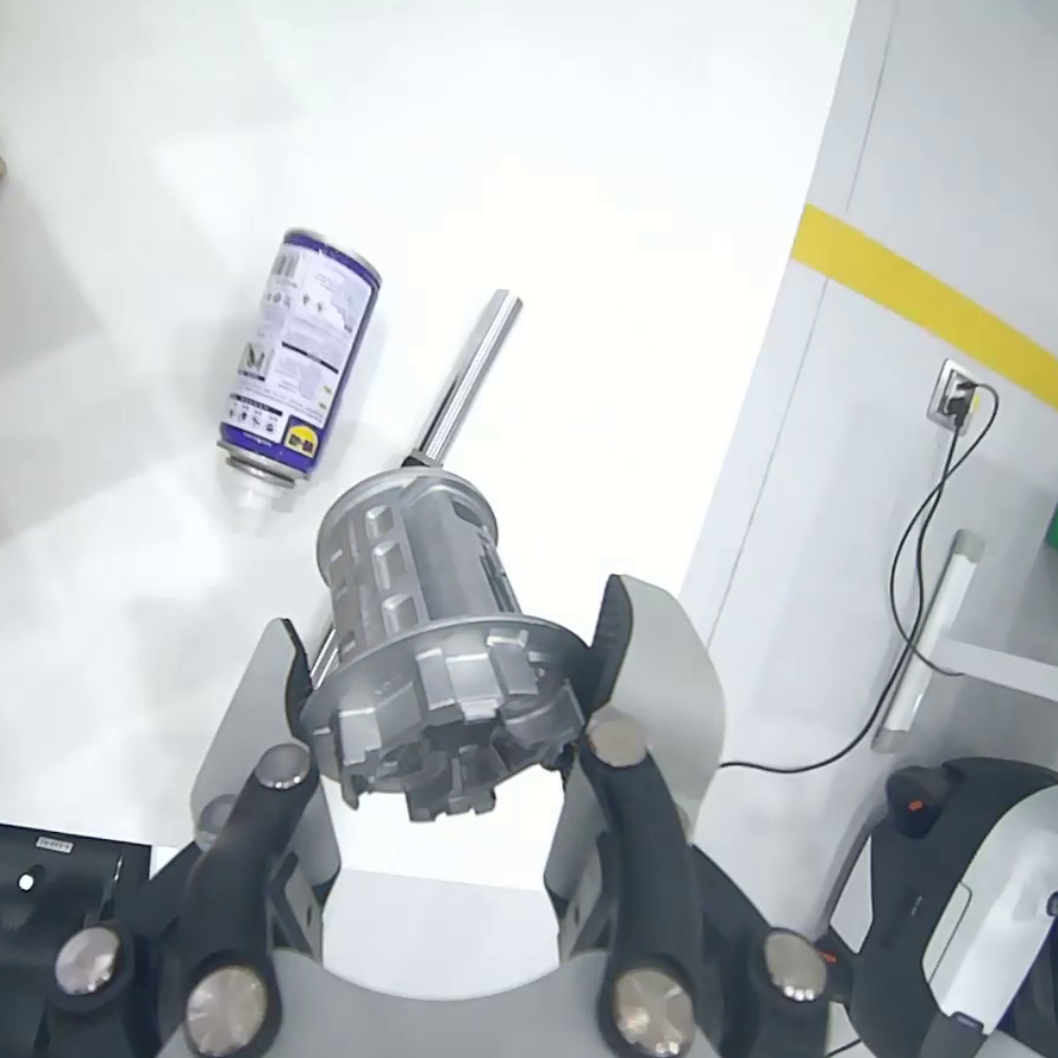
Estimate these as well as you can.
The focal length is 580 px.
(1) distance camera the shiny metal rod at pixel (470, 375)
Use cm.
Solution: 29.2
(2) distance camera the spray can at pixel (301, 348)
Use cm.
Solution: 24.1
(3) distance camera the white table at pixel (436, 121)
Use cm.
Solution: 27.2
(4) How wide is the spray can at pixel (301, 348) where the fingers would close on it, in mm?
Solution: 44
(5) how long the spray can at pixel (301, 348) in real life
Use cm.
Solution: 10.1
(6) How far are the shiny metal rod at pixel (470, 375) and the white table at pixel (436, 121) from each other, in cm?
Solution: 12.6
